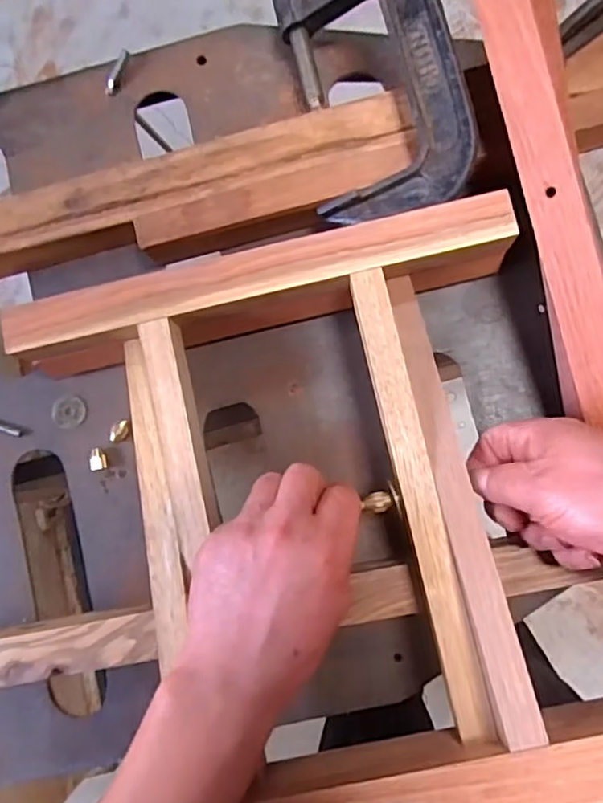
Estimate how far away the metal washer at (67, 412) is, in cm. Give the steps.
Edge pixels: (51, 412), (87, 412)
True size: about 2.7 cm
Apparent size = 87 - 51 = 36 px
Focal length: about 610 px
Depth = focal length * true size / apparent size = 610 * 2.7 / 36 = 45.8 cm
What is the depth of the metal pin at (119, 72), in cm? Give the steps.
Edge pixels: (124, 49), (109, 96)
True size: about 3.8 cm
Apparent size = sqrt((124 - 109)^2 + (96 - 49)^2) = 49 px
Depth = focal length * true size / apparent size = 610 * 3.8 / 49 = 47.3 cm
